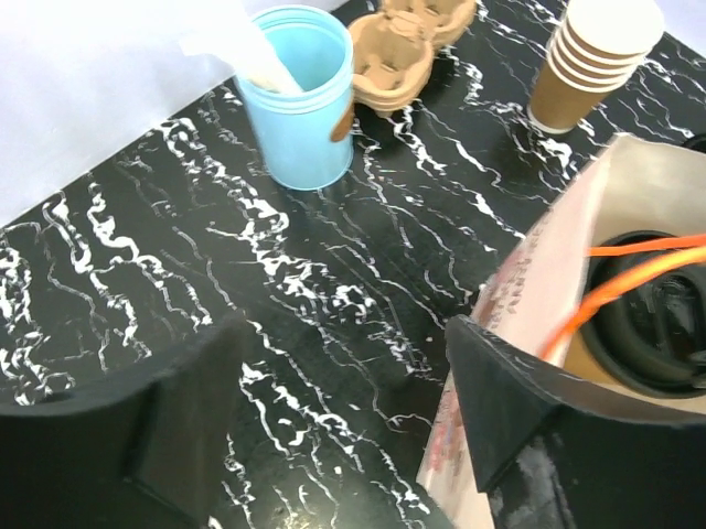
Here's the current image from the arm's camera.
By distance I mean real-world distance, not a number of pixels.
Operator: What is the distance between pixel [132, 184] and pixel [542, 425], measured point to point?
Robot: approx 53.4 centimetres
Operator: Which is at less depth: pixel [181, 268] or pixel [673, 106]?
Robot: Pixel [181, 268], it seems.
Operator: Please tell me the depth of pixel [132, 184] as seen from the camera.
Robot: 50.4 centimetres from the camera.
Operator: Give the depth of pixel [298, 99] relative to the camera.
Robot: About 36.1 centimetres from the camera.
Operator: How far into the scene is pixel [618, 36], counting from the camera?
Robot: Maybe 39.9 centimetres.
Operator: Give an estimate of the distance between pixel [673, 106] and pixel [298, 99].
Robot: I'd say 49.3 centimetres.
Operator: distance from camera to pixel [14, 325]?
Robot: Close to 44.9 centimetres.
